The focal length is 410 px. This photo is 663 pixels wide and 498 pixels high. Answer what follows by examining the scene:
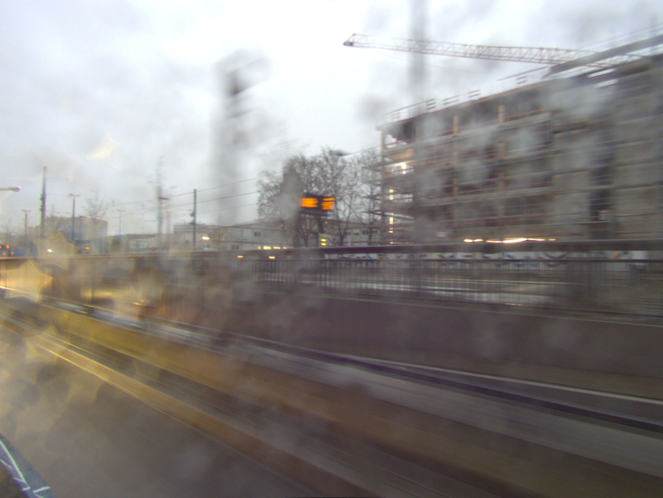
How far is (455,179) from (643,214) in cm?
1880

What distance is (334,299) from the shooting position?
1088 centimetres

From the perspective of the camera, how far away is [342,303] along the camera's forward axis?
34.9 ft

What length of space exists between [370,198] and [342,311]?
150 feet

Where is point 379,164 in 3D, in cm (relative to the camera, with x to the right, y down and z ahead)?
(639, -1079, 5433)

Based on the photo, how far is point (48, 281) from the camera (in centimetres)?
898

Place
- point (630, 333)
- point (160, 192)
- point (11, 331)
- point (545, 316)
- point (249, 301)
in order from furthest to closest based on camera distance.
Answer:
point (160, 192)
point (249, 301)
point (11, 331)
point (545, 316)
point (630, 333)

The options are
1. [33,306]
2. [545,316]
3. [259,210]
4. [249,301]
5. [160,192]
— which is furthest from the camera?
[259,210]

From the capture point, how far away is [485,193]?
54.6m

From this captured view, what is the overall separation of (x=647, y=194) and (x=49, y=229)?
169ft

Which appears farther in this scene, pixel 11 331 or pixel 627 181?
pixel 627 181

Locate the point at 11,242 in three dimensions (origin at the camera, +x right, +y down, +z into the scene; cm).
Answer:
(-3728, -67, 4861)

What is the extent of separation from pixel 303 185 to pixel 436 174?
825 inches

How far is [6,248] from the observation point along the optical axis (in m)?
48.7

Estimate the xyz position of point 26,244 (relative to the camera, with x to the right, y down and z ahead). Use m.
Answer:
(-30.49, -0.45, 41.67)

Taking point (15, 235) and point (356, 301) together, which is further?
point (15, 235)

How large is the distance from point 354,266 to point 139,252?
21902 millimetres

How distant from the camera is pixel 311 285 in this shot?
46.8ft

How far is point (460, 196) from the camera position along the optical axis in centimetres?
4853

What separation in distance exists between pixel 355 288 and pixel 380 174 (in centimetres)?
4495

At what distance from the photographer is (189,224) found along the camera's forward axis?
49.6 meters

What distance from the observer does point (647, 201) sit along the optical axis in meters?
36.1

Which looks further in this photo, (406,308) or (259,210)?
(259,210)
